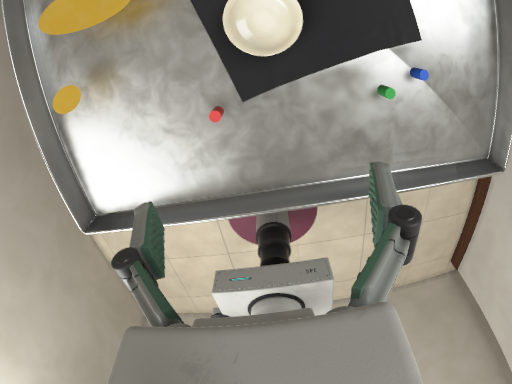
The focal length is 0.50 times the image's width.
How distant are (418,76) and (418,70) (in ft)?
0.047

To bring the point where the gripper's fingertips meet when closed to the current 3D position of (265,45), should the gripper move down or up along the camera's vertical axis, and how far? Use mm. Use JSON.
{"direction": "up", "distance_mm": 299}

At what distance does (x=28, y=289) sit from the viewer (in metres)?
1.049

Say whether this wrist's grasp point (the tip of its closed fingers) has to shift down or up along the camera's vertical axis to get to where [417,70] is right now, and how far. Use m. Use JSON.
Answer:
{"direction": "up", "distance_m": 0.276}

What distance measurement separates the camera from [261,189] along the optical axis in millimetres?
651

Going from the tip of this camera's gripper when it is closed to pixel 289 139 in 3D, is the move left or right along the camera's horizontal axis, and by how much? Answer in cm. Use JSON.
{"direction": "right", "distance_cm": 7.5}

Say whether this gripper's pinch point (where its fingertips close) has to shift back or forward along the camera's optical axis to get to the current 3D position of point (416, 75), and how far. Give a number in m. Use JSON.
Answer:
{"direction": "forward", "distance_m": 0.297}

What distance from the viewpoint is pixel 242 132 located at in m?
0.573

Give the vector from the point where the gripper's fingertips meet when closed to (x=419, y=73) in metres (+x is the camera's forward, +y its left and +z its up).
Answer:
(0.282, -0.357, 0.264)

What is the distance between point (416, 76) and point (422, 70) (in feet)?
0.079

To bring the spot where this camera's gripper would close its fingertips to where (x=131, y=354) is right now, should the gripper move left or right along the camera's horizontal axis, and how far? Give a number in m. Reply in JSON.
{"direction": "left", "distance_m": 0.036}

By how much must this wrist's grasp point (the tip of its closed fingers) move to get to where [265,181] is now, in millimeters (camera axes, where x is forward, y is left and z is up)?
(480, -21, 30)

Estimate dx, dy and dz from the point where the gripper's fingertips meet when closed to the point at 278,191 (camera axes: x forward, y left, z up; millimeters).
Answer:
(484, -54, 5)

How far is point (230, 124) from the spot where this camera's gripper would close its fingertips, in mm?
439

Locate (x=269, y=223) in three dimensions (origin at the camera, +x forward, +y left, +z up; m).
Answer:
(1.112, -0.059, -0.138)

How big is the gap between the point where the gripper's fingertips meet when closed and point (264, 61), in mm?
431

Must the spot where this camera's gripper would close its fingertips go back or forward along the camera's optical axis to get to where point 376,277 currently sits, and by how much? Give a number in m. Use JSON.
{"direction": "back", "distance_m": 0.081}

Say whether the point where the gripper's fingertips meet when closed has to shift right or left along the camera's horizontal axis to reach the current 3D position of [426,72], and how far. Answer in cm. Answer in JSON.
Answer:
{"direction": "right", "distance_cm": 37.5}

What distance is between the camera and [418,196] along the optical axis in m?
1.546

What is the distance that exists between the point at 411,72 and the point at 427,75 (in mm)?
43
